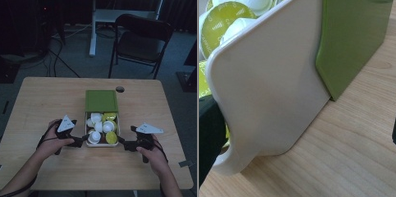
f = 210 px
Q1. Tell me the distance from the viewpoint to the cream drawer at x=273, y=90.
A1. 10.6cm.

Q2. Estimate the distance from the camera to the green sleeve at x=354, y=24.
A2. 16.2cm.

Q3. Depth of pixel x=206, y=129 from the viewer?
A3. 7.2cm.

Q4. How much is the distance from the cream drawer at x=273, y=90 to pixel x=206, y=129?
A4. 4.2cm.

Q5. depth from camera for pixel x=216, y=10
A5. 15.2cm.

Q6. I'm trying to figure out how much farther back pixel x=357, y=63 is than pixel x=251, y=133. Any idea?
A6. 9.9cm.

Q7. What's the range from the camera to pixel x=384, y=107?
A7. 19.1cm.

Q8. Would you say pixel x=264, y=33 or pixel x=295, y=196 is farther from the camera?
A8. Pixel x=295, y=196.

